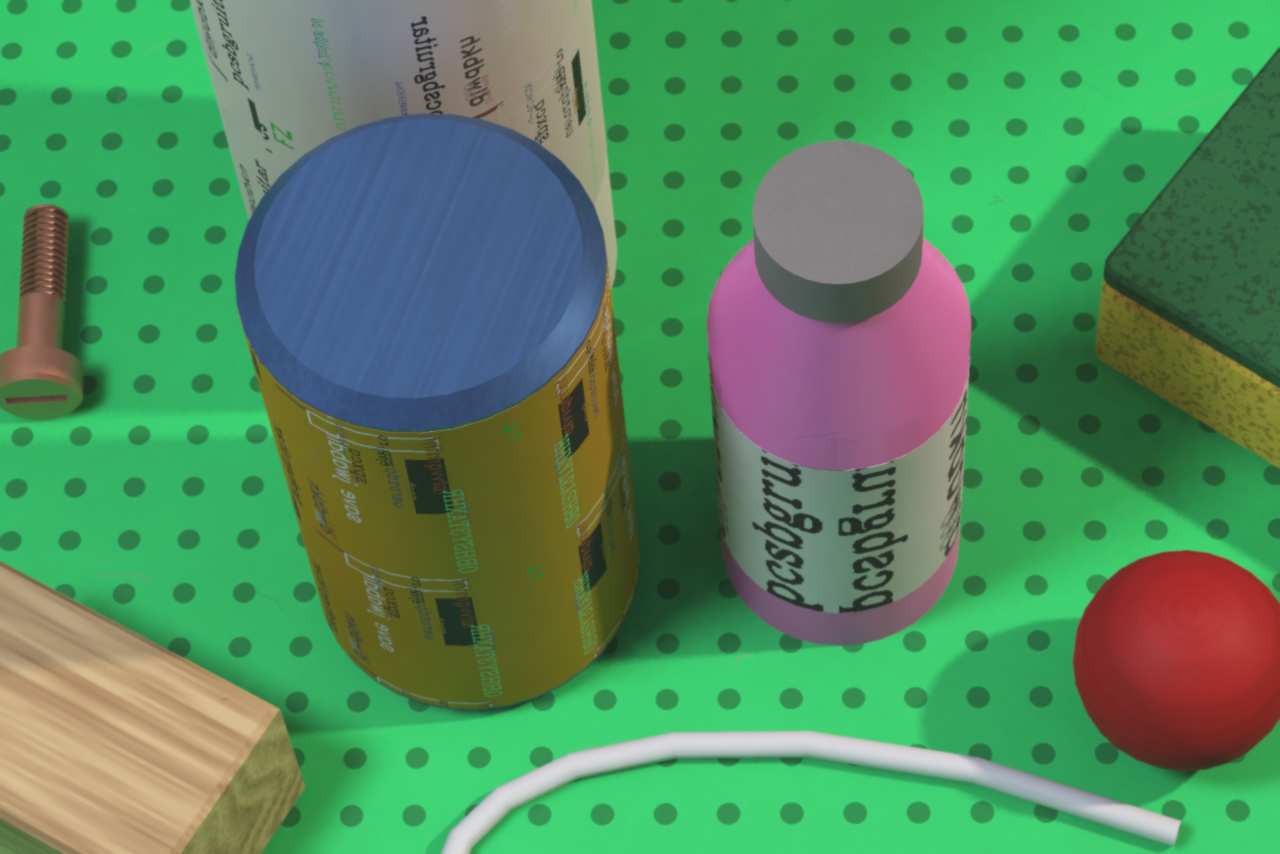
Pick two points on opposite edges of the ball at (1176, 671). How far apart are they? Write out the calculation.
True span ≈ 4.2 cm
Edges: (1176, 551), (1176, 770)
Span in pixels = 770 - 551 = 219 px
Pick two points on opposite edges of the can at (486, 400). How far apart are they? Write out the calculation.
True span ≈ 6.5 cm
Edges: (280, 459), (618, 363)
Span in pixels = sqrt((618 - 280)^2 + (459 - 363)^2) = 351 px
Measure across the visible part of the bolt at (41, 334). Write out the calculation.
True span ≈ 4.8 cm
Edges: (41, 419), (42, 204)
Span in pixels = sqrt((42 - 41)^2 + (419 - 204)^2) = 215 px
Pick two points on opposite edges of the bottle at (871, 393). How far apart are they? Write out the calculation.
True span ≈ 4.7 cm
Edges: (711, 393), (967, 393)
Span in pixels = 967 - 711 = 256 px
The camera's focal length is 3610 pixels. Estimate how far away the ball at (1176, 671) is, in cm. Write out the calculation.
Depth = focal length * true span / span in pixels = 3610 * 4.2 / 219 = 69.2 cm
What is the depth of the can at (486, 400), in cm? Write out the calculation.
Depth = focal length * true span / span in pixels = 3610 * 6.5 / 351 = 66.9 cm
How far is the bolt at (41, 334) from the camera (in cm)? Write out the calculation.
Depth = focal length * true span / span in pixels = 3610 * 4.8 / 215 = 80.6 cm
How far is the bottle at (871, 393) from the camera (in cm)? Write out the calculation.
Depth = focal length * true span / span in pixels = 3610 * 4.7 / 256 = 66.3 cm
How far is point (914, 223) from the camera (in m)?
0.630
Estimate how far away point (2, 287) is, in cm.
78.0
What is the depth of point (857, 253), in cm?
62.8
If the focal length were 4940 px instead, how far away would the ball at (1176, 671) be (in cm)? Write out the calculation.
Depth = focal length * true span / span in pixels = 4940 * 4.2 / 219 = 94.7 cm
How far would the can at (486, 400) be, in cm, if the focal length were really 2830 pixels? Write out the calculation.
Depth = focal length * true span / span in pixels = 2830 * 6.5 / 351 = 52.4 cm
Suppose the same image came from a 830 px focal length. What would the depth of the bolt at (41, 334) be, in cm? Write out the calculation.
Depth = focal length * true span / span in pixels = 830 * 4.8 / 215 = 18.5 cm
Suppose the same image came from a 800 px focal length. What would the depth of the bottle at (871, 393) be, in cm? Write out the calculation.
Depth = focal length * true span / span in pixels = 800 * 4.7 / 256 = 14.7 cm
